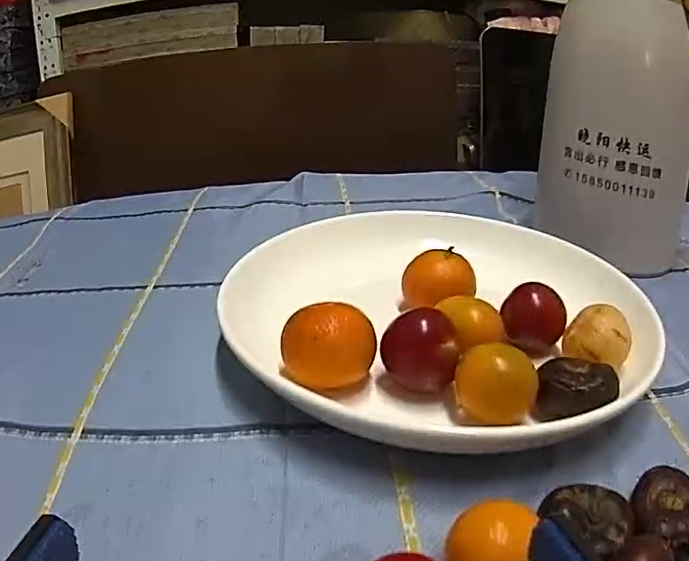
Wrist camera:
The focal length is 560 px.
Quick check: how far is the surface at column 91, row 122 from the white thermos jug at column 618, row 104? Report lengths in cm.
Roughly 103.5 cm

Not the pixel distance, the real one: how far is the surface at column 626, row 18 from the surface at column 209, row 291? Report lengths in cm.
Roughly 38.9 cm

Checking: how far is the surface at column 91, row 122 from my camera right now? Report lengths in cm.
Roughly 107.6 cm

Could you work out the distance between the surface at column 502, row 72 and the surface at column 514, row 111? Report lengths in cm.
Roughly 9.2 cm

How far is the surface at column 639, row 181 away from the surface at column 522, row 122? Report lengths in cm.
Roughly 82.0 cm

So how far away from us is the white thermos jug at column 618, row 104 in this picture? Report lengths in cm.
Roughly 38.4 cm

